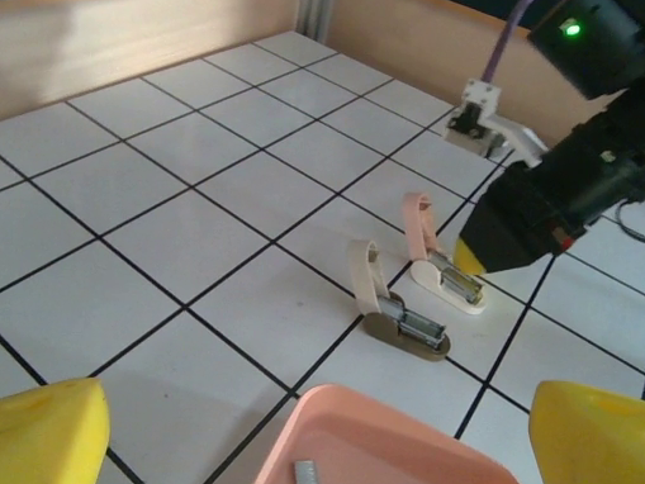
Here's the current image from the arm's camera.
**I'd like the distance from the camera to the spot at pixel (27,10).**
0.455 m

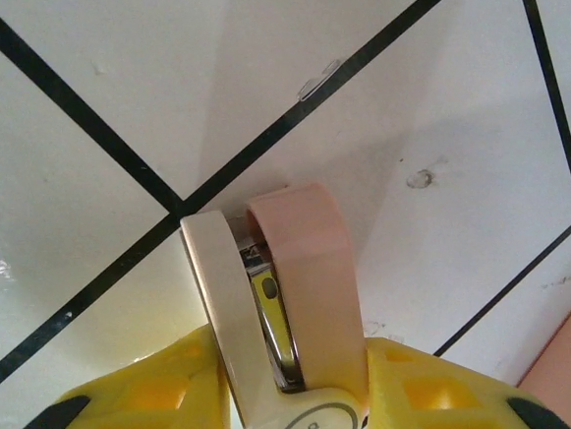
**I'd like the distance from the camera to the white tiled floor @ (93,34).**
0.069 m

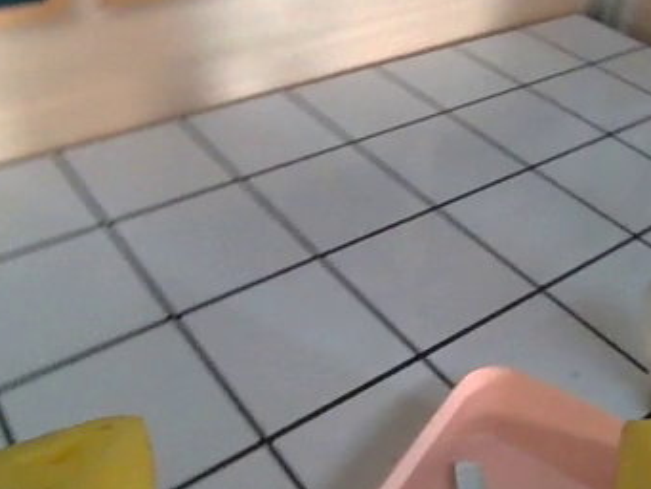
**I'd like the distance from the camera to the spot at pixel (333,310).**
0.450 m

